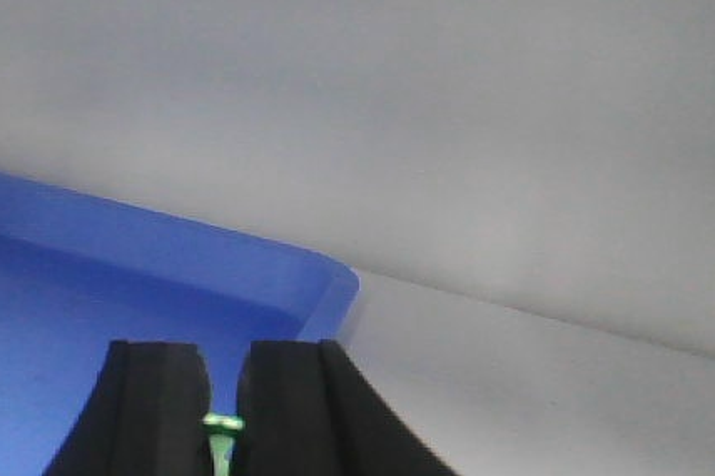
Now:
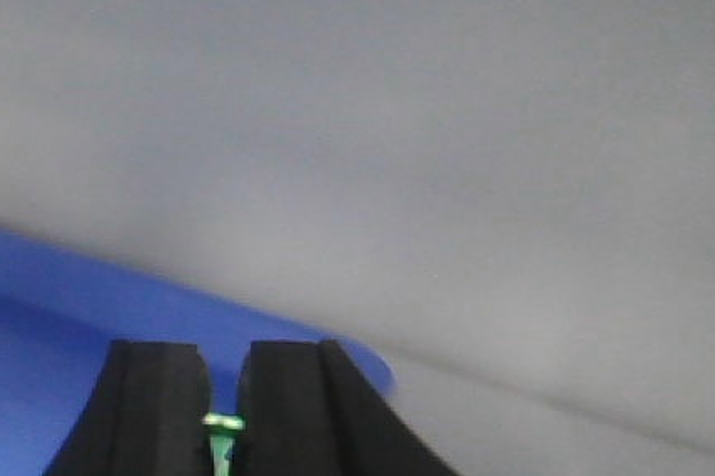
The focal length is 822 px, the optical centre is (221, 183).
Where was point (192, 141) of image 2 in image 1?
[153, 73]
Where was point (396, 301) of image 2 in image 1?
[356, 221]
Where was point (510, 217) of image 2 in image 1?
[463, 135]
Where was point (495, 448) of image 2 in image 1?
[450, 350]
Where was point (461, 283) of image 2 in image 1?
[418, 200]
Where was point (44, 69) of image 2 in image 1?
[1, 6]
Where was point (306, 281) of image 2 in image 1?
[269, 206]
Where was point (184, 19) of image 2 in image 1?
out of view
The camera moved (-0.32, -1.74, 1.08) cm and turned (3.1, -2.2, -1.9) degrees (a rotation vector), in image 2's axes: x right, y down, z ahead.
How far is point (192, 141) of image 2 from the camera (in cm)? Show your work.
In image 1: (153, 73)
Lens distortion: small
Corrected for the turn = (153, 73) rotated by (-3.1, 2.2, 1.9) degrees = (188, 117)
Disparity in y = 117 - 141 = -24 px
Pixels from centre = 117 - 183 = -66 px
Depth = (focal length · move down - pixels from centre · move ahead) / disparity = (822 · (-1.74) - (-66) · 1.08) / (-24) = (-1430.28 - (-71.28)) / (-24) = -1359 / (-24) = 56.6 cm
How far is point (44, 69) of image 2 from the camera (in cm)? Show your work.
In image 1: (1, 6)
Lens distortion: small
Corrected for the turn = (1, 6) rotated by (-3.1, 2.2, 1.9) degrees = (42, 47)
Disparity in y = 47 - 69 = -22 px
Pixels from centre = 47 - 183 = -136 px
Depth = (focal length · move down - pixels from centre · move ahead) / disparity = (822 · (-1.74) - (-136) · 1.08) / (-22) = (-1430.28 - (-146.88)) / (-22) = -1283.4 / (-22) = 58.3 cm
